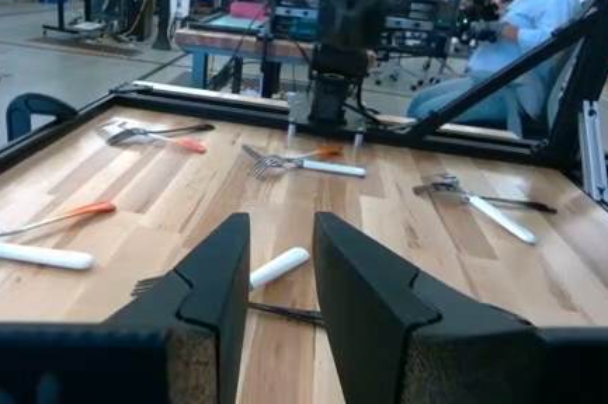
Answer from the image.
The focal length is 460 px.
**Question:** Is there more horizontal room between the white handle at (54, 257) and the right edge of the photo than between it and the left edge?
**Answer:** Yes

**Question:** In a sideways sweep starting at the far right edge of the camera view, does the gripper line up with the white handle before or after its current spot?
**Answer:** After

